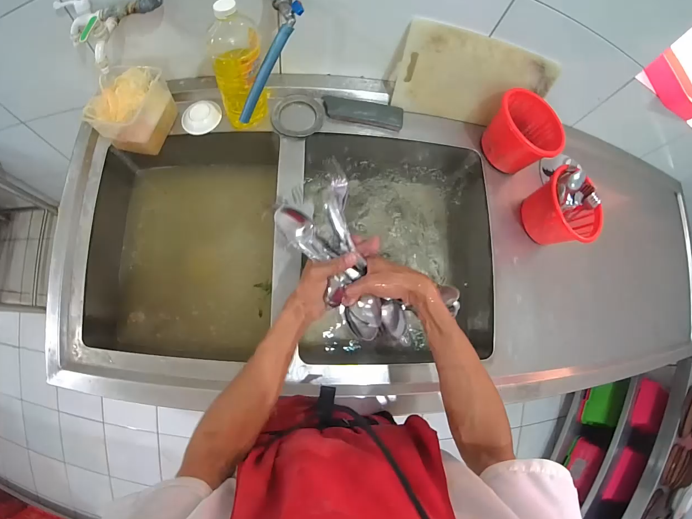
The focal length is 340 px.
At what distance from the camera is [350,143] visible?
2.452 ft

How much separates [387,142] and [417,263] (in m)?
0.29

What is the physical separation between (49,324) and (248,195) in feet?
1.81

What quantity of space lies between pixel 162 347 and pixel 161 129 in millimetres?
482

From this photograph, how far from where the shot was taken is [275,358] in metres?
0.43

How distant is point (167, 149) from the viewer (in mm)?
669

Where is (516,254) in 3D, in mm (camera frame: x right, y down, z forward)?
(377, -16, 684)

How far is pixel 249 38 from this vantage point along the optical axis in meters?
0.42

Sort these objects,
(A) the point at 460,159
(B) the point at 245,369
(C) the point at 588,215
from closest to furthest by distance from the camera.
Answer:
(B) the point at 245,369, (C) the point at 588,215, (A) the point at 460,159

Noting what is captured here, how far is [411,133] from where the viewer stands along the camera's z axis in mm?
712

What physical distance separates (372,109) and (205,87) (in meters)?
0.37

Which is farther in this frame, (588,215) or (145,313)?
(145,313)

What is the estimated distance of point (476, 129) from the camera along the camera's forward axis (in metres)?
0.72

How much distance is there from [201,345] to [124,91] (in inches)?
22.33

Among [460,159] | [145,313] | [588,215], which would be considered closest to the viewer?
[588,215]

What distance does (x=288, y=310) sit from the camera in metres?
0.47

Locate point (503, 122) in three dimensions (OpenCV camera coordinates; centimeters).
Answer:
(32.3, -27.6, 59.6)

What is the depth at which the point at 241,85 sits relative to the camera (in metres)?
0.49

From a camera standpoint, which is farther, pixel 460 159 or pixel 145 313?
pixel 460 159

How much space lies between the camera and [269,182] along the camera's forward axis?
2.612 ft

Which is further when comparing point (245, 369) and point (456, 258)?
point (456, 258)

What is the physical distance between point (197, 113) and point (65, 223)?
36.5 cm

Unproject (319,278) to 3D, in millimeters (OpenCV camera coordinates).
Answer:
(-37, 26, 474)
